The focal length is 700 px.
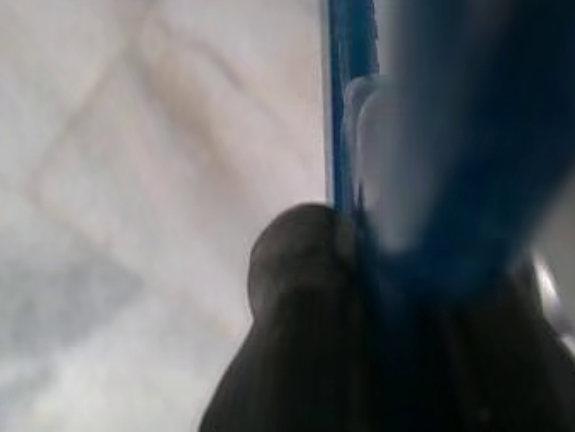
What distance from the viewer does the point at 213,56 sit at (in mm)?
599

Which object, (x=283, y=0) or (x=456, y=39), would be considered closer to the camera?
(x=456, y=39)

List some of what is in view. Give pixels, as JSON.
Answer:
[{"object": "blue hanger", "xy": [463, 58]}]

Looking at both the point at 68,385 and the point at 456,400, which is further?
the point at 68,385

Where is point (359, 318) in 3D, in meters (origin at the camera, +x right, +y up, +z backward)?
(0.008, -0.011, -0.071)

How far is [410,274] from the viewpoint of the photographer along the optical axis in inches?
2.94

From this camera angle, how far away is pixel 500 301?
7.2cm

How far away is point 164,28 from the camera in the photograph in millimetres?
602

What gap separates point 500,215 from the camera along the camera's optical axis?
7.2 cm

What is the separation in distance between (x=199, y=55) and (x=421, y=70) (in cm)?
54.6

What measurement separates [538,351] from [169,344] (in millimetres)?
620

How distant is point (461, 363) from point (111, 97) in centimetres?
59.6

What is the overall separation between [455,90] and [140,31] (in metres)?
0.571

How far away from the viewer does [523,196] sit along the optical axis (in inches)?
2.86

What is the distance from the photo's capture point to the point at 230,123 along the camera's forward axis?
609mm

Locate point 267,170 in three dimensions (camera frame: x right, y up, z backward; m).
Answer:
(-0.017, 0.040, -0.612)

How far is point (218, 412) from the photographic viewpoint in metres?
0.065

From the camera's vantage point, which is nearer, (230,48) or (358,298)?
(358,298)
